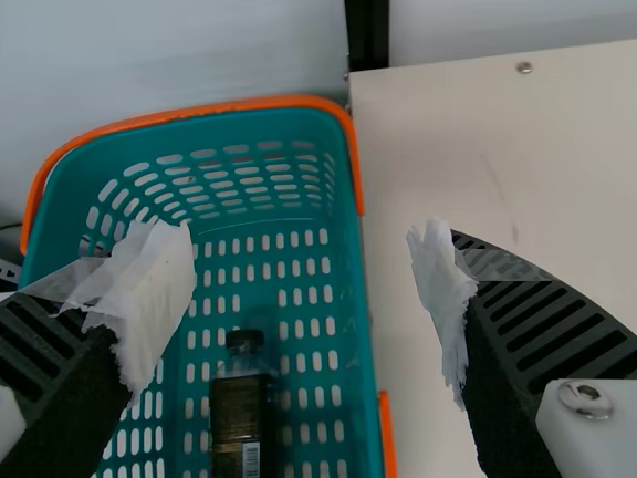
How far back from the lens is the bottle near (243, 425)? Around 40.1 centimeters.
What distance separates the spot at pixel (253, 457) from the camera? Around 39.1 centimeters.
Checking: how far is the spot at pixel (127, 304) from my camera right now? Around 9.7 centimeters.
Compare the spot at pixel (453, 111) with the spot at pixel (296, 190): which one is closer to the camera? The spot at pixel (453, 111).
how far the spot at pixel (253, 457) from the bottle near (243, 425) Around 2.9 centimeters.
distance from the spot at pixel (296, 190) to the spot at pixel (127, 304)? Around 40.5 centimeters.
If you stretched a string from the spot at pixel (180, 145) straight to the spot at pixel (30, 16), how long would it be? Around 20.8 centimeters.
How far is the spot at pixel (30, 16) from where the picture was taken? Around 43.6 centimeters.
